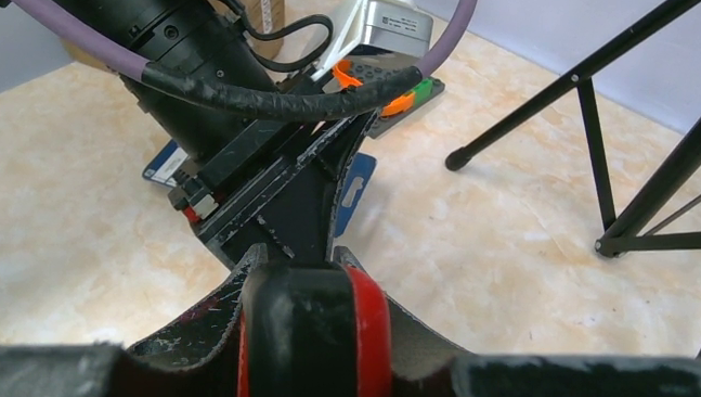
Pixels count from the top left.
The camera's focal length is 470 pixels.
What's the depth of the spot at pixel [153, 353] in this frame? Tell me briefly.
Somewhere near 7.4 cm.
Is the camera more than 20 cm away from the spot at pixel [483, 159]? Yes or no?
Yes
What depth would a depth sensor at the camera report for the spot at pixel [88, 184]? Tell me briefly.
Looks like 43.4 cm.
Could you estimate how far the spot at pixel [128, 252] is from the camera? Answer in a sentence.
The spot at pixel [128, 252] sits about 39.1 cm away.
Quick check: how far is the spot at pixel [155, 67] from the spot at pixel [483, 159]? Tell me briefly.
About 40.8 cm apart.
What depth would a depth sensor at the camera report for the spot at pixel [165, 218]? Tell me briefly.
Estimated at 41.7 cm.
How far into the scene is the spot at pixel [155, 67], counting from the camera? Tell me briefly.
14.0 cm.
